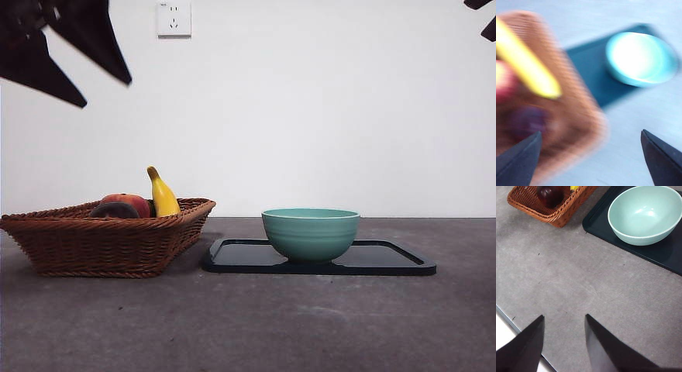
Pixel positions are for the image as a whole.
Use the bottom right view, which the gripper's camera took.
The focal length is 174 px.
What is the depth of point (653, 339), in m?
0.269
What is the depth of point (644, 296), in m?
0.299
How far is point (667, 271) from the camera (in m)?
0.304
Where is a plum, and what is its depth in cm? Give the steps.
Location: (549, 194)
Edges: (538, 197), (563, 197)
Apparent size = 563 - 538 = 25 px
True size ≈ 6.5 cm
Distance = focal length · true size / apparent size = 174 · 6.5 / 25 = 45.2 cm
